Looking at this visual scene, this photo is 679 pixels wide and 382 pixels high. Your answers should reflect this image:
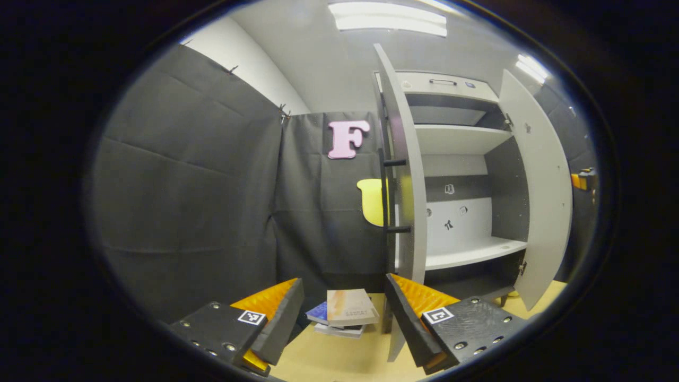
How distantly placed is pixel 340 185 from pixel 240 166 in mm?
659

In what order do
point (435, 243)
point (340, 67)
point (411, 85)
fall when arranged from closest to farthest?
point (411, 85) → point (435, 243) → point (340, 67)

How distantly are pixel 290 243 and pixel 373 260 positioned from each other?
55.5 cm

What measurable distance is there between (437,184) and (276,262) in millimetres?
1114

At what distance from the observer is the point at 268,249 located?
95.3 cm

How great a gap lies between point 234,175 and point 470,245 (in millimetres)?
1302

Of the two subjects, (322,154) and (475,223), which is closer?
(475,223)

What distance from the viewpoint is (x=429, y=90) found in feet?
1.65

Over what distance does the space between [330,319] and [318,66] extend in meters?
3.52

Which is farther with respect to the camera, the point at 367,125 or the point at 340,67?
the point at 340,67

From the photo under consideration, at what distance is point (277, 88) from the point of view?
210.1 centimetres

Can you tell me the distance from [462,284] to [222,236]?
1.12 meters

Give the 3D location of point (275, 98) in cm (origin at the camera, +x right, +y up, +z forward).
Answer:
(-98.1, 162.7, 207.1)

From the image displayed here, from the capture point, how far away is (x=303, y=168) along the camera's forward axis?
1187mm

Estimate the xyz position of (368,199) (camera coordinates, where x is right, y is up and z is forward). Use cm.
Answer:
(17.9, -4.6, 104.2)

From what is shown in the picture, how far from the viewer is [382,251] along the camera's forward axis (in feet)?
3.17

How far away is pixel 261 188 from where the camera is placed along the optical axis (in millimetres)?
1015

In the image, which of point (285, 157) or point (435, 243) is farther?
point (285, 157)

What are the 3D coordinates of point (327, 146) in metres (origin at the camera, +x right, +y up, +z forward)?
(-0.100, 0.407, 1.245)

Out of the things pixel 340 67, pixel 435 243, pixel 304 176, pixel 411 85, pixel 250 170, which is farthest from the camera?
pixel 340 67

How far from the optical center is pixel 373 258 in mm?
968

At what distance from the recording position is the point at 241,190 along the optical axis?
2.799ft

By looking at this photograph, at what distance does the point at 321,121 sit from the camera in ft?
4.32
